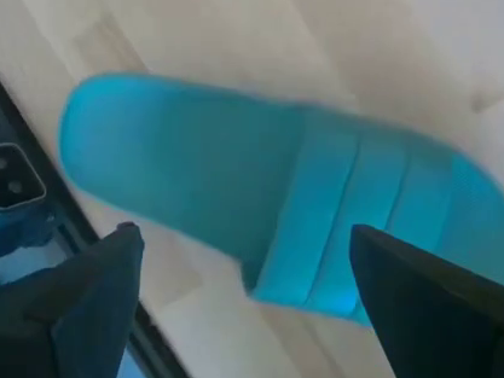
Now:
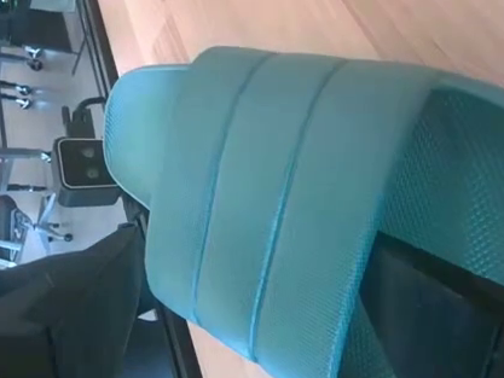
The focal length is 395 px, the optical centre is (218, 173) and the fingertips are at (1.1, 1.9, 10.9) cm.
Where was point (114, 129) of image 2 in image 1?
[73, 141]
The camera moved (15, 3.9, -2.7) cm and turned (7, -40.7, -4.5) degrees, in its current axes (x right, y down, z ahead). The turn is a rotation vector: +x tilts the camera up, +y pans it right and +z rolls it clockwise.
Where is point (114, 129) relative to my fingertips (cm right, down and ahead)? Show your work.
In image 1: (73, 141)
Lens distortion: small
Corrected for the turn = (73, 141) rotated by (-7, 40.7, 4.5) degrees = (367, 192)
Disparity in x = 367 - 114 = 253 px
Pixels from centre = 367 - 218 = 149 px
Depth = (focal length * move right - pixels from centre * move ahead) / disparity = (395 * 15 - 149 * (-2.7)) / 253 = (5925 - (-402.3)) / 253 = 6327.3 / 253 = 25.0 cm
Right of the camera = (x - centre x) * depth / focal length = (114 - 218) * 25.0 / 395 = -6.6 cm
Down from the camera = (y - centre y) * depth / focal length = (129 - 173) * 25.0 / 395 = -2.8 cm
From the fingertips = (right, down, depth) - fingertips = (-6.6, -2.8, 25.0) - (1.1, 1.9, 10.9) = (-7.7, -4.7, 14.1) cm
Is that point where the fingertips would close? no
